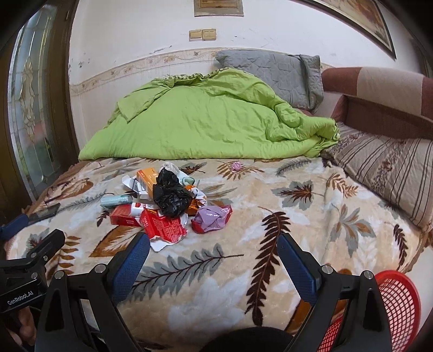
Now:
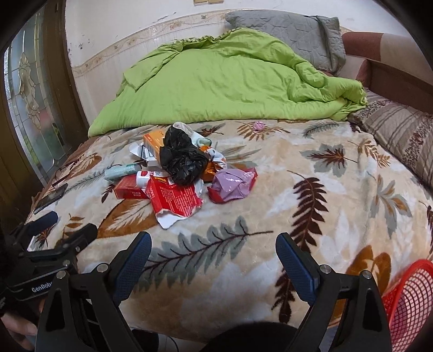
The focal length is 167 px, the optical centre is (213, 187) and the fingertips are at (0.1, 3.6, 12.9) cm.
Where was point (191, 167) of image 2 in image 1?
[178, 203]
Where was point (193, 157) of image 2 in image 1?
[181, 196]
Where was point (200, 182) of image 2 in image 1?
[185, 215]
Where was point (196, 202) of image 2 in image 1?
[181, 231]
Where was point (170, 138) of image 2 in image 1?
[162, 178]
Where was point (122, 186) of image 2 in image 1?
[117, 214]
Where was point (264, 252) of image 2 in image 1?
[236, 271]
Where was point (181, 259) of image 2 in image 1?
[170, 275]
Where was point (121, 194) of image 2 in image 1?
[115, 221]
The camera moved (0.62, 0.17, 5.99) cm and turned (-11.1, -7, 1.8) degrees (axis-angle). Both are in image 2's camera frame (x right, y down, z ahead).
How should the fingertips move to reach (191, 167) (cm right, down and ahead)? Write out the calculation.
Match in image 1: (178, 203)
Lens distortion: small
Without the rotation = (178, 203) rotated by (11.1, 7, -1.8) degrees = (199, 171)
Parallax in x = 199 - 191 = 8 px, too small to triangulate
Depth ~ 23.8 cm
Right of the camera = (x - centre x) * depth / focal length = (191 - 213) * 23.8 / 167 = -3.1 cm
Down from the camera = (y - centre y) * depth / focal length = (167 - 187) * 23.8 / 167 = -2.9 cm
From the fingertips = (right, down, depth) - fingertips = (-3.1, -2.9, 23.8) - (0.1, 3.6, 12.9) = (-3.2, -6.5, 10.9) cm
Between the fingers? no
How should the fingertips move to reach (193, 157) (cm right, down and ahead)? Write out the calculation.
Match in image 1: (181, 196)
Lens distortion: small
Without the rotation = (181, 196) rotated by (11.1, 7, -1.8) degrees = (201, 164)
Parallax in x = 201 - 193 = 8 px, too small to triangulate
Depth ~ 23.9 cm
Right of the camera = (x - centre x) * depth / focal length = (193 - 213) * 23.9 / 167 = -2.9 cm
Down from the camera = (y - centre y) * depth / focal length = (157 - 187) * 23.9 / 167 = -4.3 cm
From the fingertips = (right, down, depth) - fingertips = (-2.9, -4.3, 23.9) - (0.1, 3.6, 12.9) = (-3.0, -7.9, 11.0) cm
Between the fingers? no
